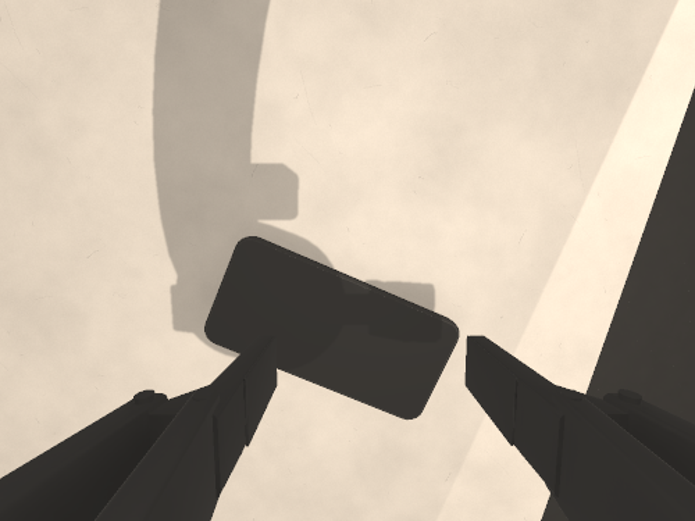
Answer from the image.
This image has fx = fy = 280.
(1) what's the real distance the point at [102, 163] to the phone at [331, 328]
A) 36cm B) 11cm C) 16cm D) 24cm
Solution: C
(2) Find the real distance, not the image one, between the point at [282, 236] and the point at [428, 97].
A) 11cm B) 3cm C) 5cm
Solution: A
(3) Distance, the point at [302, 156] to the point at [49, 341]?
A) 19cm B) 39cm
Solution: A
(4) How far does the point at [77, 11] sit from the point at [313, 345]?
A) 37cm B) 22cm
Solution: B
